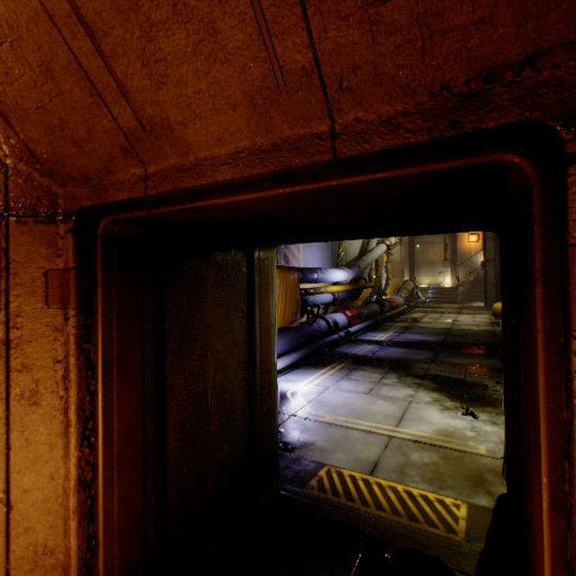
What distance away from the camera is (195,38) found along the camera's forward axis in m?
1.00

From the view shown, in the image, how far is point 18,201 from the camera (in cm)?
172

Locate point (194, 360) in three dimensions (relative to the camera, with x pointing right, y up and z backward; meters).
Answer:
(-0.67, -0.51, -2.50)

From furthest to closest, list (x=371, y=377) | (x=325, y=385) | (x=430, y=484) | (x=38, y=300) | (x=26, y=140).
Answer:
(x=371, y=377), (x=325, y=385), (x=430, y=484), (x=38, y=300), (x=26, y=140)

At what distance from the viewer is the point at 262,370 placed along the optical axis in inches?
126

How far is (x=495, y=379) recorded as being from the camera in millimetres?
7218

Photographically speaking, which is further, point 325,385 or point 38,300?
point 325,385

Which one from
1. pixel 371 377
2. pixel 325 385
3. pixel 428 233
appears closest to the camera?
pixel 428 233

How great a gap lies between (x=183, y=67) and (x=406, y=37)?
68 centimetres

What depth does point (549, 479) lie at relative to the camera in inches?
36.2

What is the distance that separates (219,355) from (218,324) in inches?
9.7

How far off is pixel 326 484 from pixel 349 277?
1019cm

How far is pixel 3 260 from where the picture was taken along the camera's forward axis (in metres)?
1.72

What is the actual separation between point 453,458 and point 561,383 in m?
3.90

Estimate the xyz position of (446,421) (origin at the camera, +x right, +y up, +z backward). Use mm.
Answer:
(2305, -1932, -5196)

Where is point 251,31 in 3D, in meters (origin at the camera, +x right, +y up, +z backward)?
(-0.10, 0.72, -0.94)

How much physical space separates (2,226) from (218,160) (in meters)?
1.28

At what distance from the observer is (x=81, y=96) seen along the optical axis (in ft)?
4.25

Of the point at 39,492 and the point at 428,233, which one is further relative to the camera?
the point at 428,233

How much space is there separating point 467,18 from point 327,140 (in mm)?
433

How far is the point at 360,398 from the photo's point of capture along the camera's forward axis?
6168 millimetres

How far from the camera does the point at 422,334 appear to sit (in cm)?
1283

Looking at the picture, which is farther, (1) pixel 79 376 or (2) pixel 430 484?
(2) pixel 430 484
